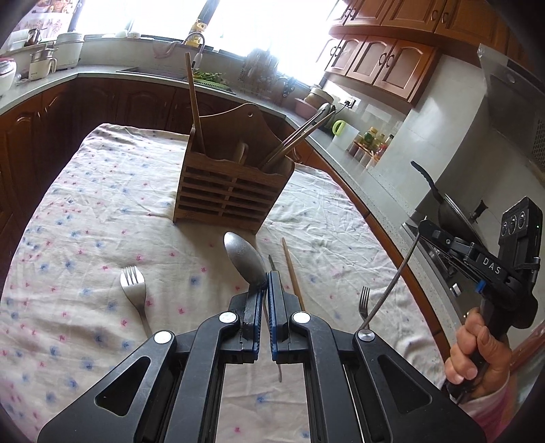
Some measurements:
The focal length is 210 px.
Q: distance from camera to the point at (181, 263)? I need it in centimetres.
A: 25.3 centimetres
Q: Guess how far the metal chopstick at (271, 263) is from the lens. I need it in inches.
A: 12.6 inches
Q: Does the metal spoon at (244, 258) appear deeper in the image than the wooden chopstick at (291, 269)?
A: No
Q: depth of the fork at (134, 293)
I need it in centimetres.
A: 18.4 centimetres
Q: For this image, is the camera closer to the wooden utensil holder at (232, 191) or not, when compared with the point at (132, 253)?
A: No
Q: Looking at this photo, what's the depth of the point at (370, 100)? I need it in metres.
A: 1.251 metres
